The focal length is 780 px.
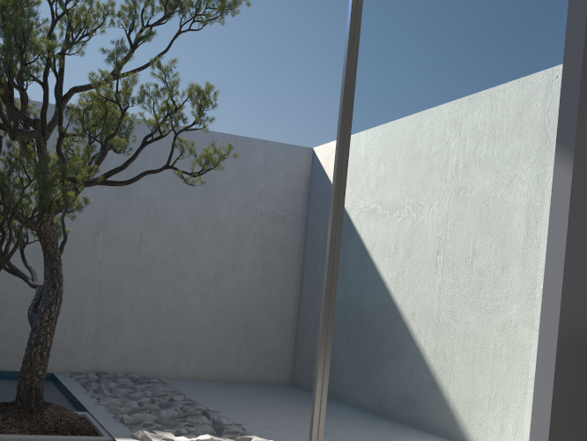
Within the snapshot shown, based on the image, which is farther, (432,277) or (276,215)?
(276,215)

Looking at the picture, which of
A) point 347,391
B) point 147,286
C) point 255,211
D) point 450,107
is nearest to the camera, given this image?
point 347,391

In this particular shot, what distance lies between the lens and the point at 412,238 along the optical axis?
278 centimetres

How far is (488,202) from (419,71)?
21.1 inches

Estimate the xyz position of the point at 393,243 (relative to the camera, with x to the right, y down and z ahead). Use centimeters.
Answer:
(35, 8, 274)

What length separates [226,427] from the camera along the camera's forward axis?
213 inches

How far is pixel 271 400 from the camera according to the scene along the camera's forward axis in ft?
24.0

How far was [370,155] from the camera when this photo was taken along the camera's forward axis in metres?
2.73

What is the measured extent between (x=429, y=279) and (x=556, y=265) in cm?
50

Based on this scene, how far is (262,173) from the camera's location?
8.90 m

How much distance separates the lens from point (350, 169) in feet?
8.83

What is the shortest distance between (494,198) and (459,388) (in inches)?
27.8

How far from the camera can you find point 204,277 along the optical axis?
855 centimetres

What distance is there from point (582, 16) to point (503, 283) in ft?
3.35

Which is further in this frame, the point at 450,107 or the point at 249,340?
the point at 249,340

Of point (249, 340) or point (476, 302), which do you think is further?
point (249, 340)

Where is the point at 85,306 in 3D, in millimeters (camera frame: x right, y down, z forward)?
(-2177, 893, 7997)

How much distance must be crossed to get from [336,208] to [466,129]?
0.61 meters

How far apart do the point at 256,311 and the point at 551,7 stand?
242 inches

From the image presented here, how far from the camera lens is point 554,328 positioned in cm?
289

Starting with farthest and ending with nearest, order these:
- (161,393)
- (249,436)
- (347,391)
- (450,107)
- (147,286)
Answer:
(147,286) → (161,393) → (249,436) → (450,107) → (347,391)

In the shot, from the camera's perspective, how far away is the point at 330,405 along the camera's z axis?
8.57ft

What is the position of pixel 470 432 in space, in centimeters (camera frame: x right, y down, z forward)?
(65, 78, 283)
